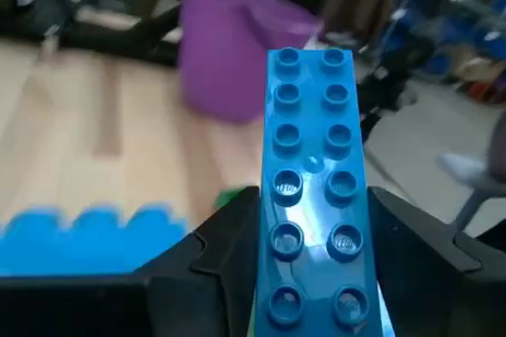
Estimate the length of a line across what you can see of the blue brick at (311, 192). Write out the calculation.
Actual span ≈ 3.0 cm
Edges: (261, 192), (365, 192)
Span in pixels = 365 - 261 = 104 px
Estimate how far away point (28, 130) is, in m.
0.287
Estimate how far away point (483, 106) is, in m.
5.454
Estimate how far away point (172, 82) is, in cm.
45.9
